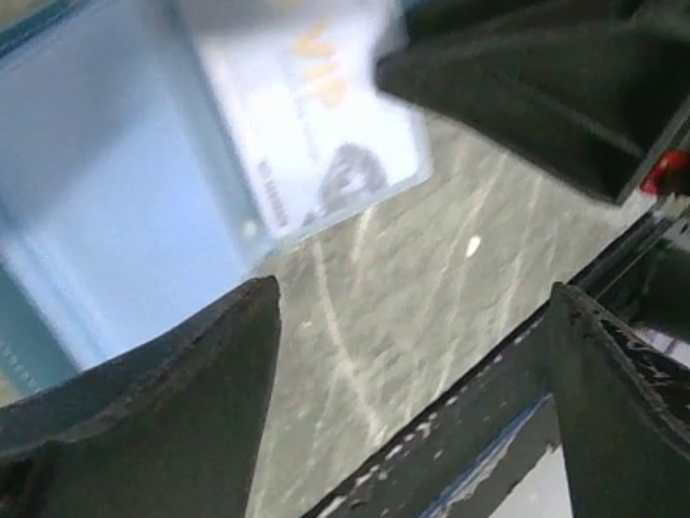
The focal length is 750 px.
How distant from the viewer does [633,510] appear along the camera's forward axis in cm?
8.2

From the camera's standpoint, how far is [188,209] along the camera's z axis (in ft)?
0.698

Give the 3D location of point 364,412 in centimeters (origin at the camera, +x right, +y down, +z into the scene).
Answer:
(0.9, 6.6, 33.0)

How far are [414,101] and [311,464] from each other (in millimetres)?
164

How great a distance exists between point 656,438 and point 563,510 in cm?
49.1

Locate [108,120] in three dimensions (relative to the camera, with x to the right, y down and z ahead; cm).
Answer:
(-5.6, -3.4, 18.8)

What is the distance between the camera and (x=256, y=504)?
298mm

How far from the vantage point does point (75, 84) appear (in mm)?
180

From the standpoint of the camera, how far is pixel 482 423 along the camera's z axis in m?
0.414

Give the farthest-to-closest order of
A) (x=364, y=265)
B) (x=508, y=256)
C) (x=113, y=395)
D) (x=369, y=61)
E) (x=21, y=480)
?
(x=508, y=256)
(x=364, y=265)
(x=369, y=61)
(x=113, y=395)
(x=21, y=480)

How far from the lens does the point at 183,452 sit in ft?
0.322

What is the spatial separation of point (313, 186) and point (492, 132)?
0.060m

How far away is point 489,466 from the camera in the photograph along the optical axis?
430mm

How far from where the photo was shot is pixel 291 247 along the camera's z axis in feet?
0.867

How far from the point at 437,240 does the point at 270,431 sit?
10.5 centimetres

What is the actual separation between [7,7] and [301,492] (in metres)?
0.215

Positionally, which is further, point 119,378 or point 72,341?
point 72,341

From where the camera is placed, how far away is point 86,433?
0.078 m

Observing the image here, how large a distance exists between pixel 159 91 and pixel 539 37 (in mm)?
98

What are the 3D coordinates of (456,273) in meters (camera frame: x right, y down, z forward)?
(0.053, 0.007, 0.348)

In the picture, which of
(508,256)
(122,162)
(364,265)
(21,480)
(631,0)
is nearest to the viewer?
(21,480)

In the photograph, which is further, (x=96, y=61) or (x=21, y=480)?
(x=96, y=61)

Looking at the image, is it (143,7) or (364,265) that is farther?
(364,265)
